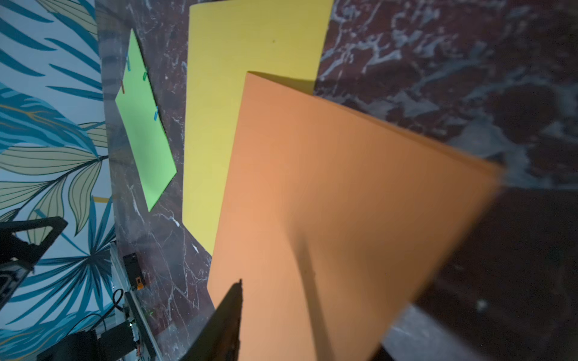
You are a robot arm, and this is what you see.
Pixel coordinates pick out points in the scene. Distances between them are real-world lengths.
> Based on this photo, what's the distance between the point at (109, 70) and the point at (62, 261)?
The Euclidean distance from the point at (109, 70) to the point at (62, 261) measures 54.9cm.
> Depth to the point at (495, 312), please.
From where the picture was taken, the point at (495, 312) is about 7.4cm away.
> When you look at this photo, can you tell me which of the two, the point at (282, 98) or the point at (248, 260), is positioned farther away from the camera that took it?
Of the point at (282, 98) and the point at (248, 260), the one sitting further away is the point at (248, 260).
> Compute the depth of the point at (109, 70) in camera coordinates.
From the look of it, the point at (109, 70) is 41.1cm from the camera.
